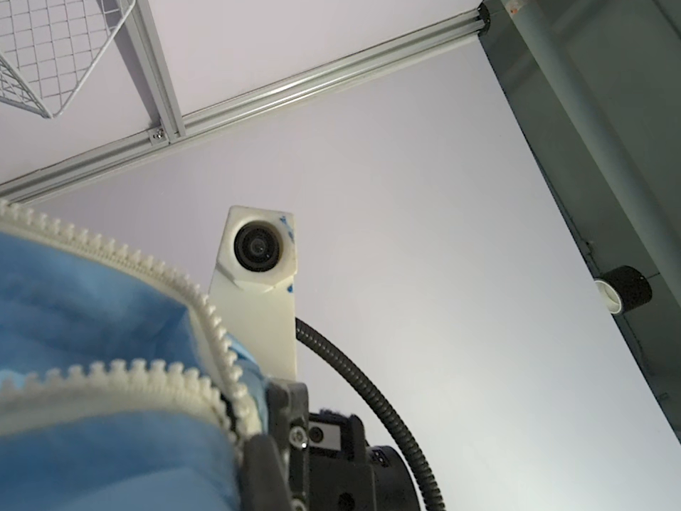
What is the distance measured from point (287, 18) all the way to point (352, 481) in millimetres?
558

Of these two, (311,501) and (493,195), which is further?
(493,195)

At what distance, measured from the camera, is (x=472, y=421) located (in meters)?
0.802

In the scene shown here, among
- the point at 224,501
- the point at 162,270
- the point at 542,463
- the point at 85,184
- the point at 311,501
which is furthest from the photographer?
the point at 542,463

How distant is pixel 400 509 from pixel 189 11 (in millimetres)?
478

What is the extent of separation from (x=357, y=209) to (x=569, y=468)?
17.63 inches

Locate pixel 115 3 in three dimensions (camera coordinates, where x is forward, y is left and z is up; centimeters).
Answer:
(43.5, 23.0, 24.4)

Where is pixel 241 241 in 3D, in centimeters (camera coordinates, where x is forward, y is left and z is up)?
(20.4, 4.3, 0.6)

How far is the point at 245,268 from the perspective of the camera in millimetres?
202

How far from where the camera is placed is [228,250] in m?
0.200

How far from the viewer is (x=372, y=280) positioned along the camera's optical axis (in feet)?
2.602

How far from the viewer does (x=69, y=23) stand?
43.2 cm

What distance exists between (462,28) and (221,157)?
1.477 ft

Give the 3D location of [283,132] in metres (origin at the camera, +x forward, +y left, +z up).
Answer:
(0.783, 0.097, 0.192)

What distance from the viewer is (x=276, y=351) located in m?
0.197

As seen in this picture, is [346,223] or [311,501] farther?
[346,223]

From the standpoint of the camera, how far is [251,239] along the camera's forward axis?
206mm

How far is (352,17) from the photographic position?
681 mm

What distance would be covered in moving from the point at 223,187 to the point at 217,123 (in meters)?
0.098

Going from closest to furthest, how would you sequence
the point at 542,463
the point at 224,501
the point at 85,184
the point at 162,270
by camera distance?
the point at 224,501 < the point at 162,270 < the point at 85,184 < the point at 542,463

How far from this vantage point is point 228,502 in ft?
0.256

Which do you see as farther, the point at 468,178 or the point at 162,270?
the point at 468,178

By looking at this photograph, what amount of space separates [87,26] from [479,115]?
2.090 feet
